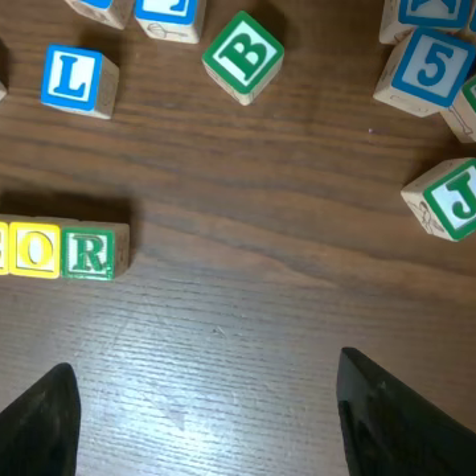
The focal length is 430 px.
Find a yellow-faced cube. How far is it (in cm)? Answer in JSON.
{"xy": [36, 237], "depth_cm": 23.4}
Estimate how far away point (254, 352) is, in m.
0.257
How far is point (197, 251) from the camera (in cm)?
25.4
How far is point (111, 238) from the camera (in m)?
0.229
